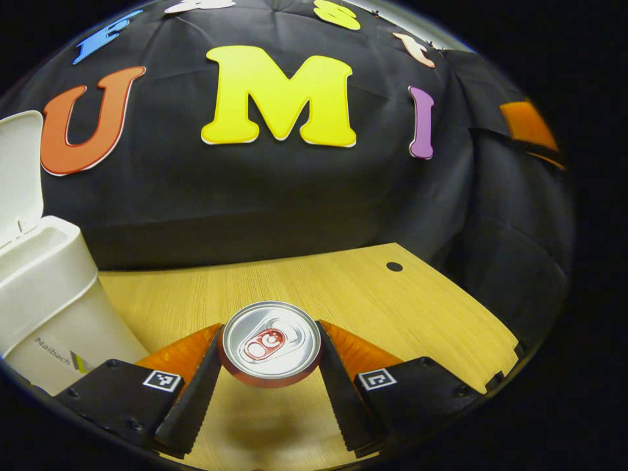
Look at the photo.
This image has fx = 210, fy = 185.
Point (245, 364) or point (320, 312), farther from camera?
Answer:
point (320, 312)
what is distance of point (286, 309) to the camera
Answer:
12.5cm
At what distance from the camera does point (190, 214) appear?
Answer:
38.3cm
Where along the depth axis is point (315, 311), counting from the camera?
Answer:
41.1cm
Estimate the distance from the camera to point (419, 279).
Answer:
55.0cm
